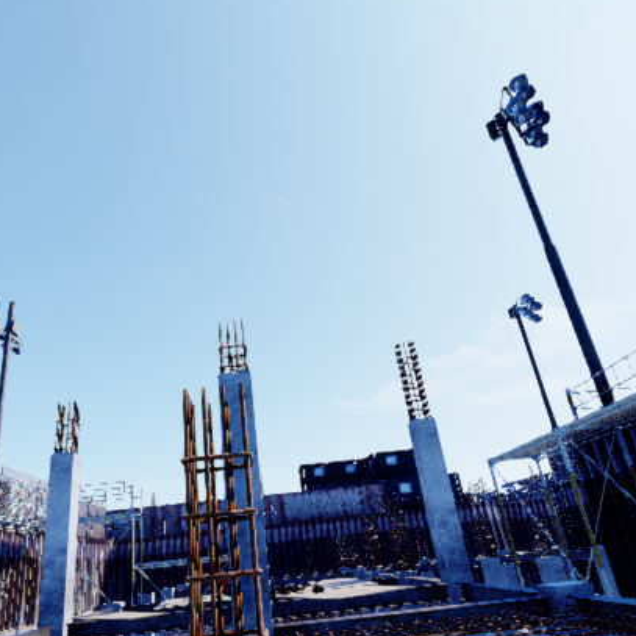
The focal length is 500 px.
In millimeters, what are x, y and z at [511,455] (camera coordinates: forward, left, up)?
(14777, -5412, -3989)

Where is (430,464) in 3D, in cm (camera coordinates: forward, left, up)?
(1367, -293, -401)

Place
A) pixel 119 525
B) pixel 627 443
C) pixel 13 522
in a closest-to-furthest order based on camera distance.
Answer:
pixel 627 443
pixel 13 522
pixel 119 525

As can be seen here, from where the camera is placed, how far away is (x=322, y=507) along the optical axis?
38442 mm

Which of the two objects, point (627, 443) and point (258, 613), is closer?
point (258, 613)

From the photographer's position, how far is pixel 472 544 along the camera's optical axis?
119 ft

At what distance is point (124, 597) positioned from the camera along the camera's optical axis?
3207 cm

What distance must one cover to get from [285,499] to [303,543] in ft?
13.9

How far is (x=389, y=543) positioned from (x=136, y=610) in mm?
23515

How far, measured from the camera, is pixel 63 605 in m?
11.2

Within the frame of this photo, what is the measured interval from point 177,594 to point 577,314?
887 inches

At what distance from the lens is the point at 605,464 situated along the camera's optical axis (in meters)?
13.6

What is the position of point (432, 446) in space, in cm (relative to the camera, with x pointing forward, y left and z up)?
(1391, -301, -355)

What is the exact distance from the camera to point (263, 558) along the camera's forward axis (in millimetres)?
7719

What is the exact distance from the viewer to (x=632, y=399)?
10527 mm

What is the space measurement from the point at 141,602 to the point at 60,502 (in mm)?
10114

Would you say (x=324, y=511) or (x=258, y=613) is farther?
(x=324, y=511)

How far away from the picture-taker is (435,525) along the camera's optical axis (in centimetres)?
1309

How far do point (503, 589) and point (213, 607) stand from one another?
867cm

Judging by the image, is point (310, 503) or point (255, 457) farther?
point (310, 503)

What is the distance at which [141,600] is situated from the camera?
19.5 metres

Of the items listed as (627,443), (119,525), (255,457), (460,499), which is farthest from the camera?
(460,499)

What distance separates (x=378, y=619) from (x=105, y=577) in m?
30.8
